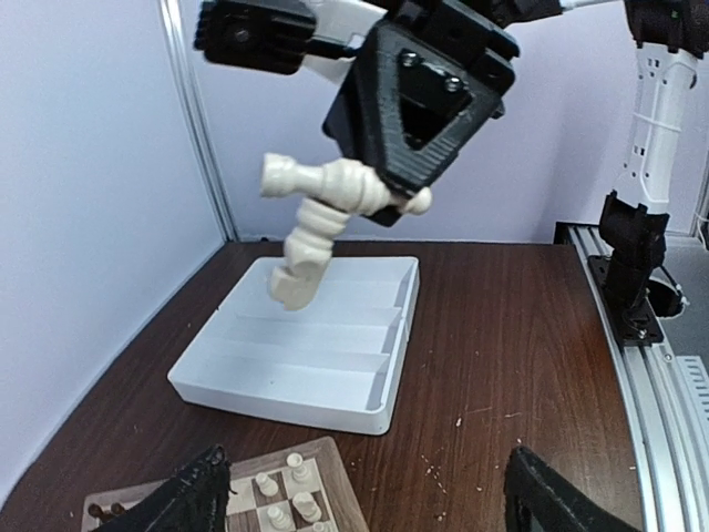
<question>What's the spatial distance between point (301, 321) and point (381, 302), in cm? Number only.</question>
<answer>11.5</answer>
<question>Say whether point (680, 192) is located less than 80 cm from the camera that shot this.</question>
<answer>yes</answer>
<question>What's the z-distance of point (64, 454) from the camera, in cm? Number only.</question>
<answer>34.3</answer>
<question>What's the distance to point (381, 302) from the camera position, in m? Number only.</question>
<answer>0.526</answer>
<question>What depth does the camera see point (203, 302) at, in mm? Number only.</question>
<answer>601</answer>
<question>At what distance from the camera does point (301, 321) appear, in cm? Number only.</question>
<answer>51.3</answer>
